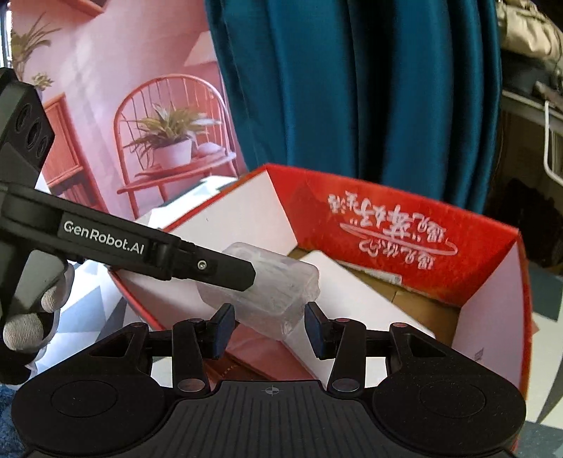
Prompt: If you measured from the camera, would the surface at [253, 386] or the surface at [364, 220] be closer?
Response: surface at [253, 386]

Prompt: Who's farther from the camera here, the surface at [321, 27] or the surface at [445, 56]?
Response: surface at [321, 27]

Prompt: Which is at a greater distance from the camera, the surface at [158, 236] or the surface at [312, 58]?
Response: surface at [312, 58]

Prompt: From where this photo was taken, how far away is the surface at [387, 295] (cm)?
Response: 27.8

